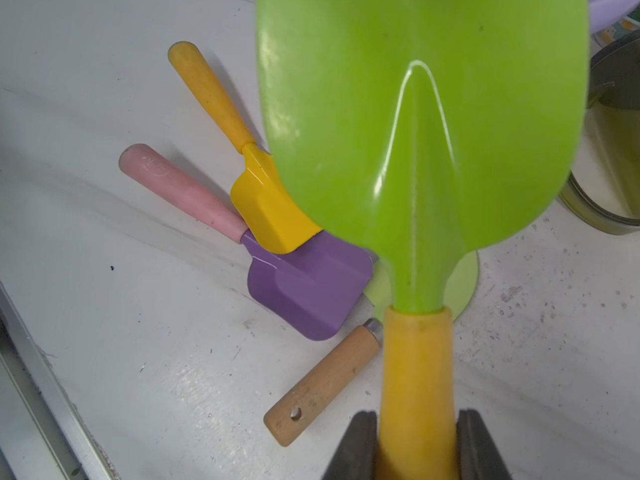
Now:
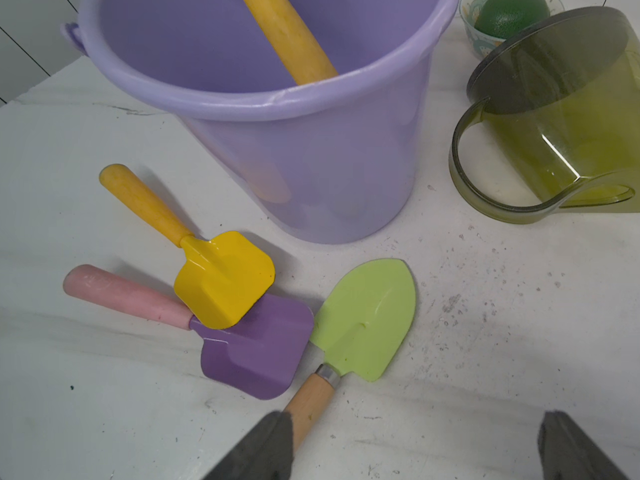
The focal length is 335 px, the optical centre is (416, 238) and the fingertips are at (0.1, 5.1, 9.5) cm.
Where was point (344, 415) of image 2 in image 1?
[383, 375]
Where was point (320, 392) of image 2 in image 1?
[367, 347]
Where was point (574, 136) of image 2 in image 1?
out of view
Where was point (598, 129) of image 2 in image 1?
out of view
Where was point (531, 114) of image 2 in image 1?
out of view
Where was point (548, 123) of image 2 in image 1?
out of view
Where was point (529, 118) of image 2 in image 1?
out of view
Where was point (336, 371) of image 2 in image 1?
[384, 329]
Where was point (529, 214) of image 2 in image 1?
[621, 225]
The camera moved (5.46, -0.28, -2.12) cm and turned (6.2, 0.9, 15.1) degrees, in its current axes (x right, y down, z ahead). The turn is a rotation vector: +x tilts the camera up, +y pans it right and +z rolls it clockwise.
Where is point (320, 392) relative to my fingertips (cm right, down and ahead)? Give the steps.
In image 1: (367, 347)
Lens distortion: small
With the camera's turn undone = (367, 347) rotated by (-6.2, -0.9, -15.1) degrees = (396, 399)
Shift in x = 396 - 320 = 76 px
Pixels from centre = 396 - 416 = -20 px
Depth = (focal length * move right - pixels from centre * move ahead) / shift = (335 * 5.46 - (-20) * (-2.12)) / 76 = (1829.1 - 42.4) / 76 = 1786.7 / 76 = 23.5 cm
Right of the camera ~ -6.8 cm
Down from the camera ~ 10.1 cm
From the fingertips = (right, down, depth) - fingertips = (-6.8, 10.1, 23.5) - (0.1, 5.1, 9.5) = (-6.9, 5.0, 14.0) cm
Would the fingertips close on that exact spot? no
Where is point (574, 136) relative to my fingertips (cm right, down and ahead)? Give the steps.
In image 1: out of view, so can't triangulate
Depth ~ 27.6 cm
Right of the camera ~ 13.1 cm
Down from the camera ~ -7.9 cm
From the fingertips = (right, down, depth) - fingertips = (13.1, -7.9, 27.6) - (0.1, 5.1, 9.5) = (13.0, -13.0, 18.1) cm
Would the fingertips close on that exact spot? no
